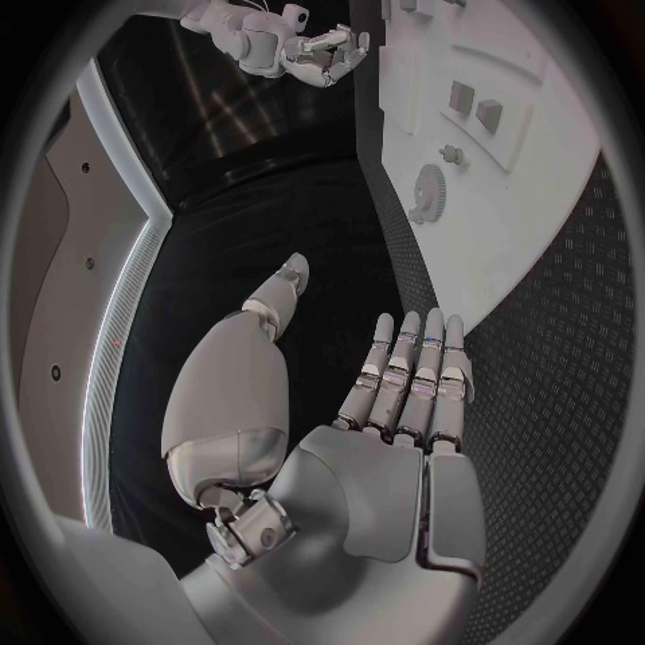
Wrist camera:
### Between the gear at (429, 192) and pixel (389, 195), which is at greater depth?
pixel (389, 195)

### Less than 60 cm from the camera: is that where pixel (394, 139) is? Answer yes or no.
yes

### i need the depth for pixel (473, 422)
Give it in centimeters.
16.7

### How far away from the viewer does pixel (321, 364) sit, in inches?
29.4

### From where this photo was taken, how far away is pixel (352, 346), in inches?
29.7

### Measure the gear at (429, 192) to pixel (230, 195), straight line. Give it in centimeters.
144.5

